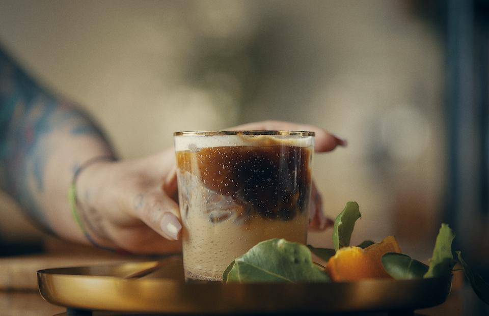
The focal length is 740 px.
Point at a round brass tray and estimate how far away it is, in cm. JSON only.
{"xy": [223, 299], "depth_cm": 37.8}
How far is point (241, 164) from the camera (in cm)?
46.5
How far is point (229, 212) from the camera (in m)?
0.47
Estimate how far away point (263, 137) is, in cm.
46.2
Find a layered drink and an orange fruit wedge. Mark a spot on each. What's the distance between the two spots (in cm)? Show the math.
Layered drink: pixel (240, 194), depth ≈ 46.4 cm
Orange fruit wedge: pixel (361, 261), depth ≈ 43.2 cm
Offset across the image ≈ 8.0 cm
Depth offset = 46.4 - 43.2 = 3.2 cm
Straight-line distance = √(offset across the image² + depth offset²) = √(8.0² + 3.2²) = 8.6 cm
